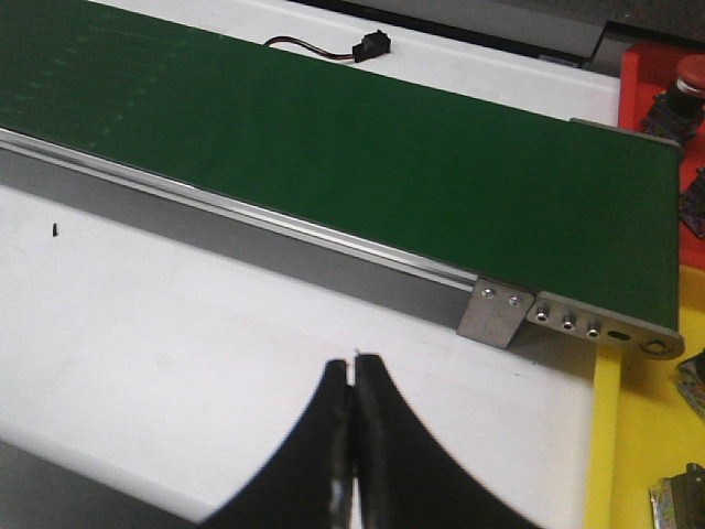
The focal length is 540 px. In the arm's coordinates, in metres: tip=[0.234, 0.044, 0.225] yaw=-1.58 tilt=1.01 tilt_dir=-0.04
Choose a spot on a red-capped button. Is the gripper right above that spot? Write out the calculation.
Red-capped button: at (691, 66)
Where the gripper would land: below the image
Offset right in the image ≈ 0.264 m
Offset up in the image ≈ 0.315 m
Image right, in the arm's axes = (cos(yaw), sin(yaw)) = (cos(-1.58), sin(-1.58)) = (-0.009, -1.000)
Image up, in the arm's axes = (-sin(yaw), cos(yaw)) = (1.000, -0.009)
Move = offset right * image right + offset up * image up = 0.264 * (-0.009, -1.000) + 0.315 * (1.000, -0.009) = (0.313, -0.267) m
Target = tip + move = (0.234, 0.044) + (0.313, -0.267) = (0.547, -0.223) m
Length of the move = sqrt(0.313^2 + (-0.267)^2) = 0.411 m
Lined up (within 0.02 m)? 0.411 >= 0.02, so no
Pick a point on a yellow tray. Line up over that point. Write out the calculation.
Yellow tray: at (647, 432)
Where the gripper would land: below the image
Offset right in the image ≈ 0.181 m
Offset up in the image ≈ 0.066 m
Image right, in the arm's axes = (cos(yaw), sin(yaw)) = (cos(-1.58), sin(-1.58)) = (-0.009, -1.000)
Image up, in the arm's axes = (-sin(yaw), cos(yaw)) = (1.000, -0.009)
Move = offset right * image right + offset up * image up = 0.181 * (-0.009, -1.000) + 0.066 * (1.000, -0.009) = (0.064, -0.182) m
Target = tip + move = (0.234, 0.044) + (0.064, -0.182) = (0.298, -0.138) m
Length of the move = sqrt(0.064^2 + (-0.182)^2) = 0.193 m
Lined up to begin with (within 0.02 m)? 0.193 >= 0.02, so no
